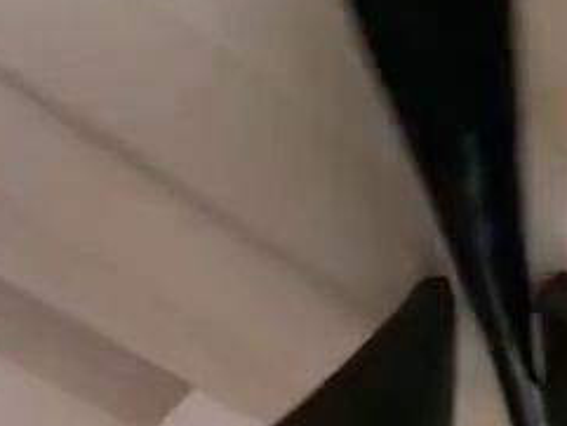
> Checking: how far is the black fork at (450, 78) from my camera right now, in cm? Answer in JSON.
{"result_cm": 8.6}
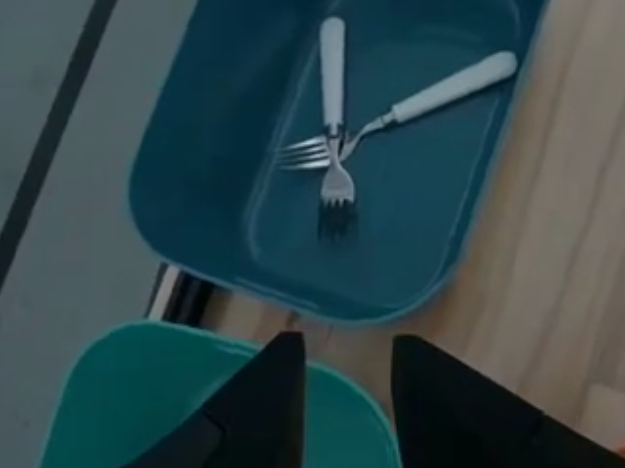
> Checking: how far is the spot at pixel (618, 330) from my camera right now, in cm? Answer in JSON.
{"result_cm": 36.4}
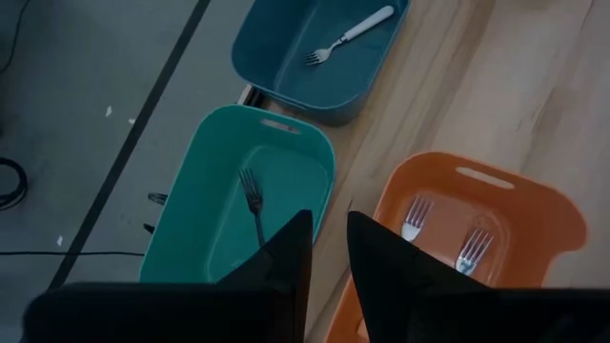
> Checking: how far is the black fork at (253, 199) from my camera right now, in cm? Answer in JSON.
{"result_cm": 47.7}
